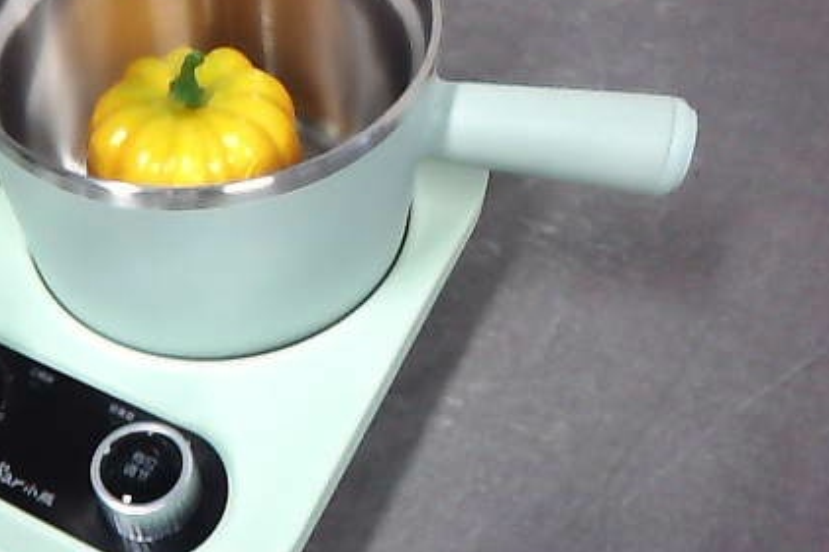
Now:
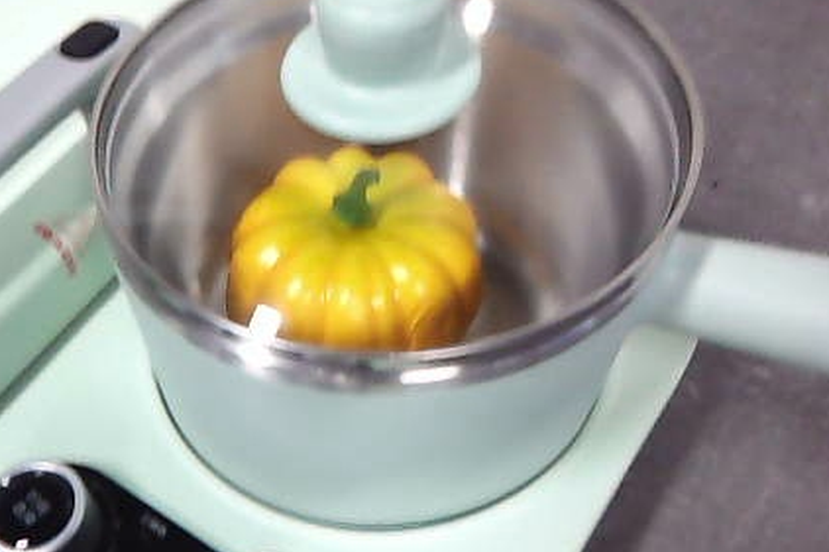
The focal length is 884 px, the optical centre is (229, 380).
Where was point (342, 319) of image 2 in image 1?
[185, 180]
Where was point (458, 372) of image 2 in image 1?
[272, 181]
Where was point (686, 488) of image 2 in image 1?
[490, 323]
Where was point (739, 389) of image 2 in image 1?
[531, 244]
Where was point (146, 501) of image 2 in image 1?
[33, 357]
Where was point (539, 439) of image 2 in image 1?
[351, 260]
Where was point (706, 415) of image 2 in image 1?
[504, 266]
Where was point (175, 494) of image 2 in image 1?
[59, 349]
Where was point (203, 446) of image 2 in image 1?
[79, 304]
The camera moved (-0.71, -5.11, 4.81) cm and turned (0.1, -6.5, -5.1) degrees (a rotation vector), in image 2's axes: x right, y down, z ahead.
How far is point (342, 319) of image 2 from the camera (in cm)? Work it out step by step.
Match in image 1: (185, 180)
Lens distortion: small
Without the rotation = (185, 180) rotated by (-0.1, 6.5, 5.1) degrees = (303, 183)
Parallax in y = 183 - 319 = -136 px
Pixels from centre = 183 - 380 = -197 px
Depth = (focal length × move down - pixels from centre × move ahead) / parallax = (884 × (-5.11) - (-197) × 4.81) / (-136) = (-4517.24 - (-947.57)) / (-136) = -3569.67 / (-136) = 26.2 cm
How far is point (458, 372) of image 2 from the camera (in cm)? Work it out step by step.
Match in image 1: (272, 181)
Lens distortion: small
Without the rotation = (272, 181) rotated by (-0.1, 6.5, 5.1) degrees = (391, 189)
Parallax in y = 189 - 372 = -183 px
Pixels from centre = 189 - 380 = -191 px
Depth = (focal length × move down - pixels from centre × move ahead) / parallax = (884 × (-5.11) - (-191) × 4.81) / (-183) = (-4517.24 - (-918.71)) / (-183) = -3598.53 / (-183) = 19.7 cm
